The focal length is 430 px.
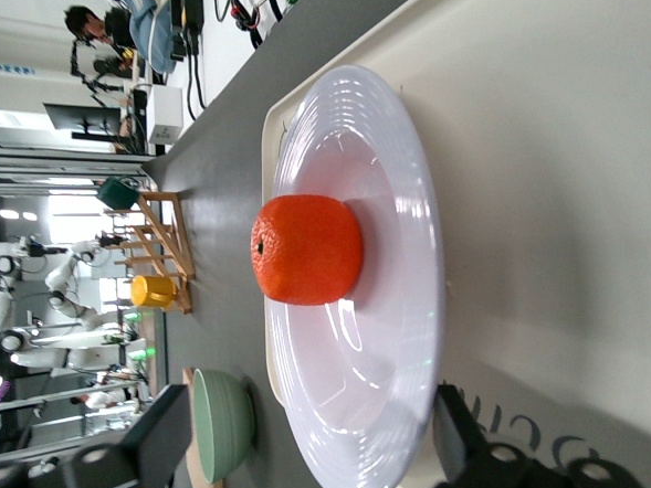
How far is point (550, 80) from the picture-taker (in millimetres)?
153

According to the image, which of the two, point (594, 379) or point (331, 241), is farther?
point (331, 241)

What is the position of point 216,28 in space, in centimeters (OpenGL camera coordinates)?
(-18.2, 35.9, -71.3)

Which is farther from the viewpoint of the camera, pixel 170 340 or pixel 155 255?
pixel 170 340

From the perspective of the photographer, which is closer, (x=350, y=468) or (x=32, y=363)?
(x=350, y=468)

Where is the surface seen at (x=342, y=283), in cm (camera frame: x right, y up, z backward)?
(1.0, -2.3, -24.7)

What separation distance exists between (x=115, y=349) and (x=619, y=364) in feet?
9.20

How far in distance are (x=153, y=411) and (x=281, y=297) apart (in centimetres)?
12.0

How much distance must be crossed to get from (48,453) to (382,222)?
213.9 centimetres

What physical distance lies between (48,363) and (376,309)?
271.1 cm

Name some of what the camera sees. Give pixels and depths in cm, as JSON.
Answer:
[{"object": "orange", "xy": [307, 250], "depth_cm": 23.3}, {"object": "plate", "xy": [384, 349], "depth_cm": 24.3}]

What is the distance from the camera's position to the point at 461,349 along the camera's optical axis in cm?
19.6

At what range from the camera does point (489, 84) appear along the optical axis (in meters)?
0.18

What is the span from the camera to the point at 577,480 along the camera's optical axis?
3.66 inches

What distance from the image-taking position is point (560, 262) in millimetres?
151

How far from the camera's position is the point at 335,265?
9.41 inches

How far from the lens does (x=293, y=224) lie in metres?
0.23

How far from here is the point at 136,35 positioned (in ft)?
3.52
